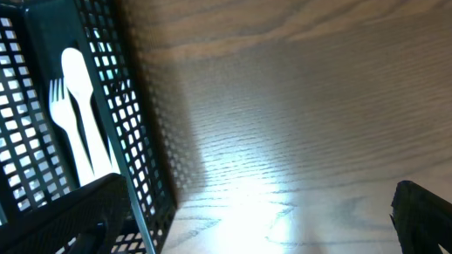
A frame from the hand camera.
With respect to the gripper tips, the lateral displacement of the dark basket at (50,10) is 8.6in to the left.
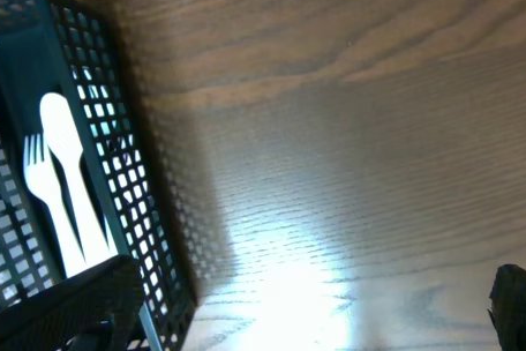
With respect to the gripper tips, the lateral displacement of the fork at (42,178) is 8.6in to the left.
